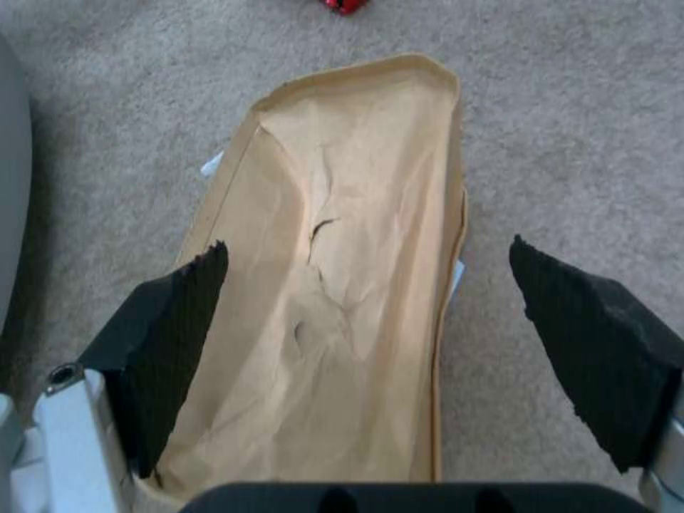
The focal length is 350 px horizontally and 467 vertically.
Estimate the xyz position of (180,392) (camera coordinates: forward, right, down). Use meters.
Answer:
(0.092, -0.043, 0.027)

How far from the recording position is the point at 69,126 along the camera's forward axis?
30.8 centimetres

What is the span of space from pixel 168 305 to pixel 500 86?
0.714 ft

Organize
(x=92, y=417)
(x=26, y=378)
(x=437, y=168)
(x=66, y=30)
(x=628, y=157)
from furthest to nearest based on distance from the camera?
(x=66, y=30) → (x=26, y=378) → (x=628, y=157) → (x=437, y=168) → (x=92, y=417)

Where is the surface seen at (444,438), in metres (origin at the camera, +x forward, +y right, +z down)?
(0.158, 0.047, 0.062)

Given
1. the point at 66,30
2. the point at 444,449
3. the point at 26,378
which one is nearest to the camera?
the point at 444,449

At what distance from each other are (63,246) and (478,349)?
0.288 m

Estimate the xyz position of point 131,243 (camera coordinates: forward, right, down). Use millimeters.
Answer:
(239, -146, -7)

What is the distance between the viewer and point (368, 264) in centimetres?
12.6

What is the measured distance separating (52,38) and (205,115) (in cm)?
24.9

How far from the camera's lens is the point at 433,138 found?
130 millimetres

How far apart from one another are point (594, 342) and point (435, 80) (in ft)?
0.290

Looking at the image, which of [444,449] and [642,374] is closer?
[642,374]

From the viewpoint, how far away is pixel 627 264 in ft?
0.535

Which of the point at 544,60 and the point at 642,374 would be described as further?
the point at 544,60

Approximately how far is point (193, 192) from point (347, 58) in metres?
0.132

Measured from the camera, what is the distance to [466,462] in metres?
0.151

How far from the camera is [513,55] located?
0.229 meters

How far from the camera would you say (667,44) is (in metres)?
0.208

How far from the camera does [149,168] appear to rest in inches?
10.37

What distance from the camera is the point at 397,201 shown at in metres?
0.128

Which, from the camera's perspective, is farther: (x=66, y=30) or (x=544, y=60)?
(x=66, y=30)

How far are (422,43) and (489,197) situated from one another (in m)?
0.108
